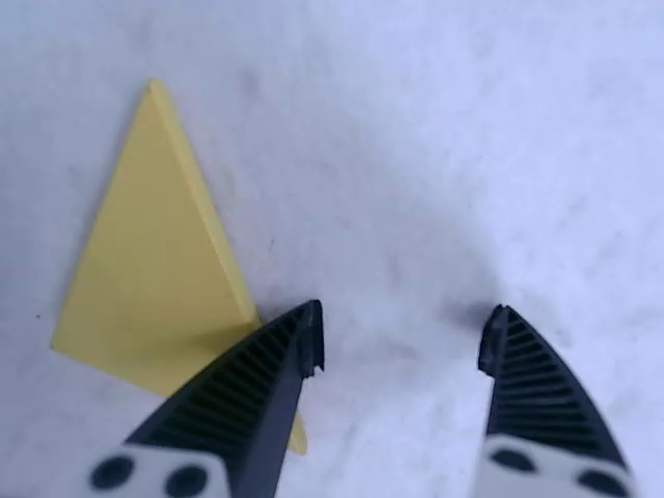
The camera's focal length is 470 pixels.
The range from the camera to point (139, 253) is 11.3 centimetres.
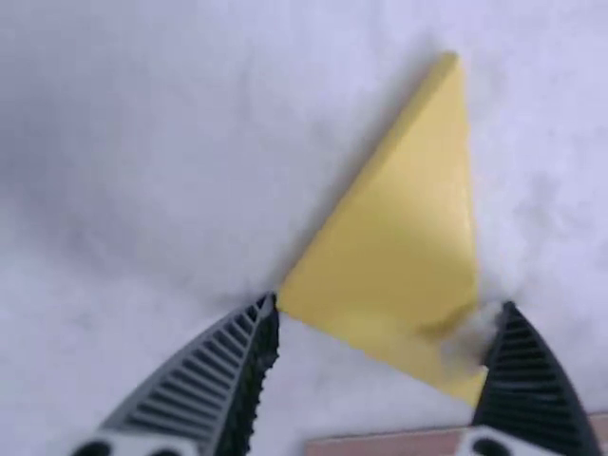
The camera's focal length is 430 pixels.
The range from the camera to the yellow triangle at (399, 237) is 10.1 centimetres.
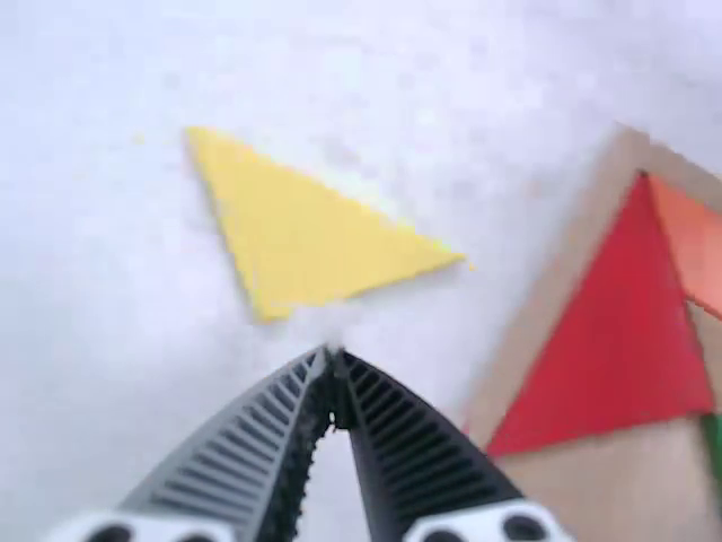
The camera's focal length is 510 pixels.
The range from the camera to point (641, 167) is 15.3 centimetres.
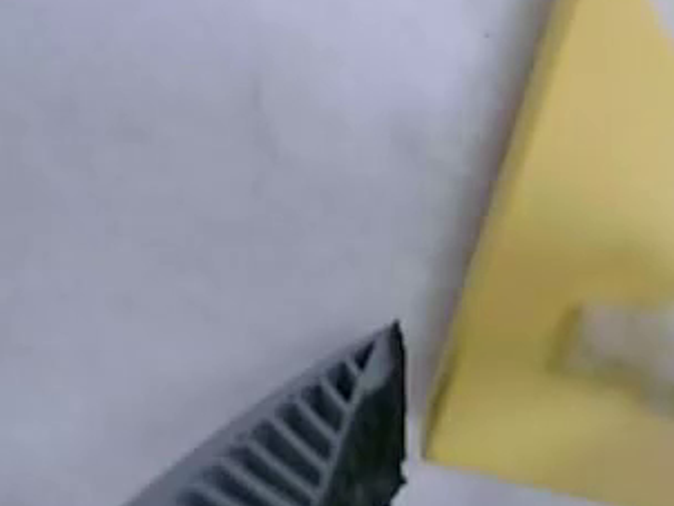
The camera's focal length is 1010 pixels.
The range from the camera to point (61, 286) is 12.8 centimetres.
